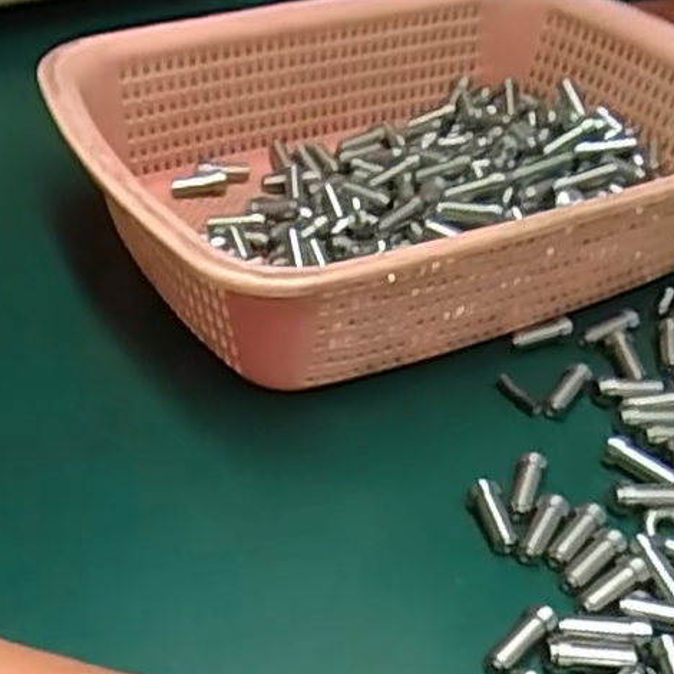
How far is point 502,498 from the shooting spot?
1.103ft

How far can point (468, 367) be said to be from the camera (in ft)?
1.331

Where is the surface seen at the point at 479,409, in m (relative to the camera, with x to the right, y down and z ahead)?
(0.055, 0.030, 0.382)

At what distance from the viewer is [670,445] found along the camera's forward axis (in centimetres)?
36.4

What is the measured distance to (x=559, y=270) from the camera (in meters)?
0.401

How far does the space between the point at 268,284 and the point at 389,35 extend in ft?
0.845

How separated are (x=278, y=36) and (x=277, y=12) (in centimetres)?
1.1

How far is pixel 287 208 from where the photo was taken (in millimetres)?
457

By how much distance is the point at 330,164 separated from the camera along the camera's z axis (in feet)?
1.714

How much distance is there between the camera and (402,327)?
0.374 m

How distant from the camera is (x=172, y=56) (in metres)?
0.473

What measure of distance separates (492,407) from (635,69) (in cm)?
24.4

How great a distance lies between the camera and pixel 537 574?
31.7 cm

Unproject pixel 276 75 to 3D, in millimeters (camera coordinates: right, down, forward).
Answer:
(-32, -129, 515)

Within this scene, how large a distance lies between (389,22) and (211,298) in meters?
0.233

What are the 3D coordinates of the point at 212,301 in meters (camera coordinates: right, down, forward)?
(-0.046, -0.011, 0.361)
